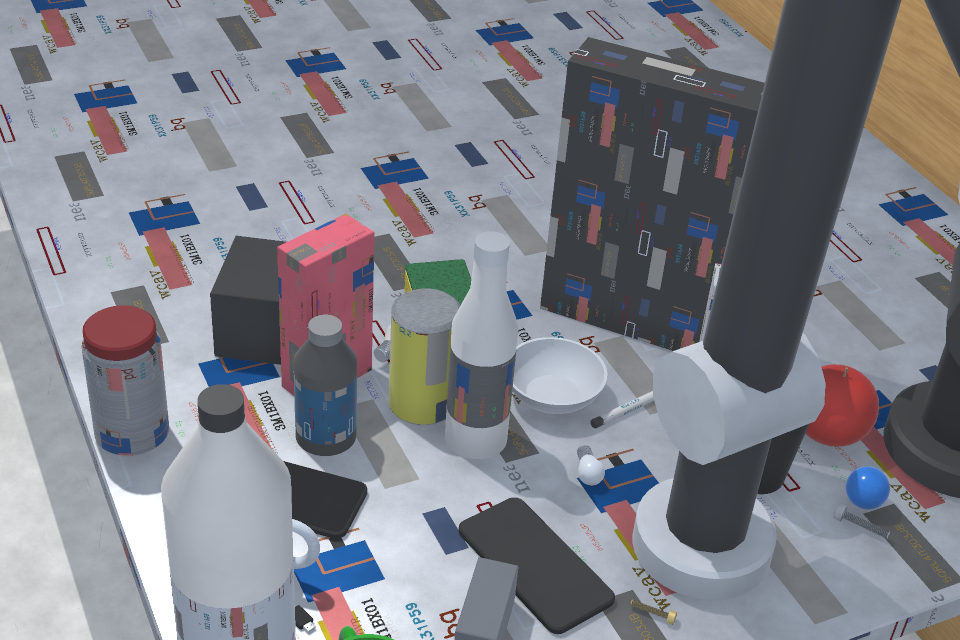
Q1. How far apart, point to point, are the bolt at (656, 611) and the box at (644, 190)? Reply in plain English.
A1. About 1.4 ft.

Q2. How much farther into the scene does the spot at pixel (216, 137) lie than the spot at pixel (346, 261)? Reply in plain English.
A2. It's 1.4 ft deeper.

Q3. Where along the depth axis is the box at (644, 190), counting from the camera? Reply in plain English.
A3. 4.6 ft.

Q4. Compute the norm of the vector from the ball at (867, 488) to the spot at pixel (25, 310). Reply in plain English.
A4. It comes to 5.3 ft.

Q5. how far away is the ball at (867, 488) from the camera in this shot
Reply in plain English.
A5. Somewhere near 4.3 ft.

